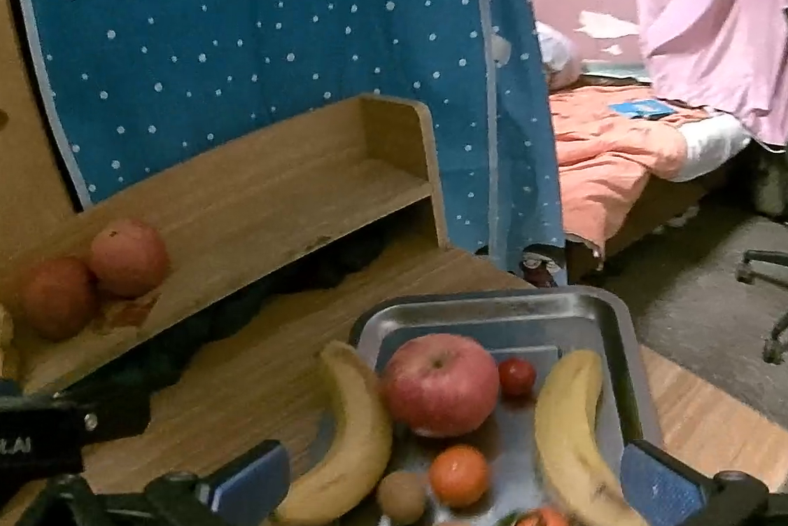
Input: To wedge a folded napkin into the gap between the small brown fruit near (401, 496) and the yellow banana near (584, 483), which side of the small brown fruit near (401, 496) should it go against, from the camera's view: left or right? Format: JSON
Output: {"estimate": "right"}
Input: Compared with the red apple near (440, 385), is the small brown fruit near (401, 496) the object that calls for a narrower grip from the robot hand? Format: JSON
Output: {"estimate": "yes"}
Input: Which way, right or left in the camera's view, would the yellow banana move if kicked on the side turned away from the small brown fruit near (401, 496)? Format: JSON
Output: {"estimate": "left"}
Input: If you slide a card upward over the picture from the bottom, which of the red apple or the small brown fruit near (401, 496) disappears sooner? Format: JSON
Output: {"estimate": "the small brown fruit"}
